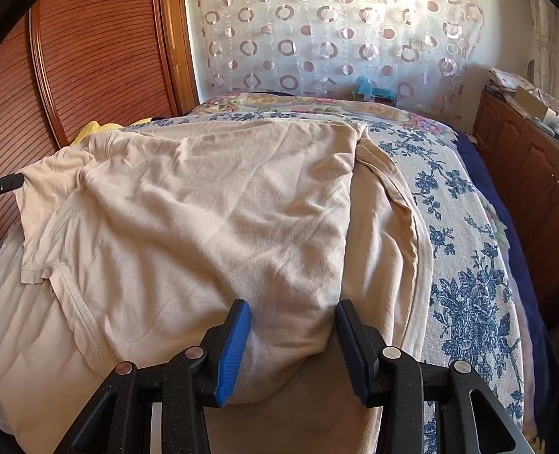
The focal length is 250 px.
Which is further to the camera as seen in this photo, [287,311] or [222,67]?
[222,67]

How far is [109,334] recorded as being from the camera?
0.122 metres

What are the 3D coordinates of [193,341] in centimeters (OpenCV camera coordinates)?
(-4.9, 6.3, 12.2)

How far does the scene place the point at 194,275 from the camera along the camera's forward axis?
0.147 meters

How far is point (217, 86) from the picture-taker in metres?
1.874

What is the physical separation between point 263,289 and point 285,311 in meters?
0.018

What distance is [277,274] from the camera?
0.447 feet

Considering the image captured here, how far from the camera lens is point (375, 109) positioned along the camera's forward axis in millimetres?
1070

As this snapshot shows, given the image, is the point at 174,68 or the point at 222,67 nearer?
the point at 174,68

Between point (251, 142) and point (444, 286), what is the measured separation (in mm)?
223

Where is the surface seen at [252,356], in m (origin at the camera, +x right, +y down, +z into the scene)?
(-0.014, 0.064, 0.111)

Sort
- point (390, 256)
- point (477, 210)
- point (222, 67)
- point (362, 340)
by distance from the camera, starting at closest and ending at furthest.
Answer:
point (362, 340)
point (390, 256)
point (477, 210)
point (222, 67)

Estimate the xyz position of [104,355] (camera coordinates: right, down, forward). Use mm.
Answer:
(-115, 79, 115)

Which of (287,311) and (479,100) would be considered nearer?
(287,311)

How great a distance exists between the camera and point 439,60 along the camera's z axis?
1196 millimetres

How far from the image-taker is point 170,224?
0.561ft

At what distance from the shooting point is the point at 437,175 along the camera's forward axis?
23.8cm

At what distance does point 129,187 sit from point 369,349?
247 millimetres

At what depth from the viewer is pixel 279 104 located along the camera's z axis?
3.707ft

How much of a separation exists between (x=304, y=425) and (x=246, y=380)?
0.037 metres

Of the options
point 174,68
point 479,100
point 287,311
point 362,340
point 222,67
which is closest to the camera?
point 362,340

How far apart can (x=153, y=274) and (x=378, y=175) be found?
0.199 metres

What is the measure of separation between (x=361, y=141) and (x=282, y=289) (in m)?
0.195
